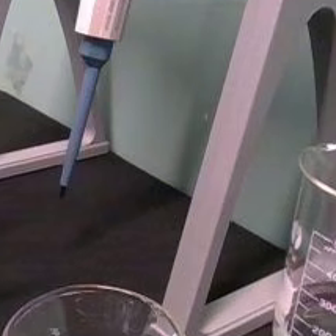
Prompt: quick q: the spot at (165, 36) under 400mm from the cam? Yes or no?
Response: no

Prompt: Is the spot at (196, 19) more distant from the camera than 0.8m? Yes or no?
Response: no

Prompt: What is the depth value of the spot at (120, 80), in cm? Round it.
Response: around 61cm

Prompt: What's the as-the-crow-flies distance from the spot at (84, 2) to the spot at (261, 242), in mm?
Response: around 234mm

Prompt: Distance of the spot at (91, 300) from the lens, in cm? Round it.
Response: around 16cm

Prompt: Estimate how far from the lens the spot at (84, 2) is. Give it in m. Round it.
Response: around 0.37m

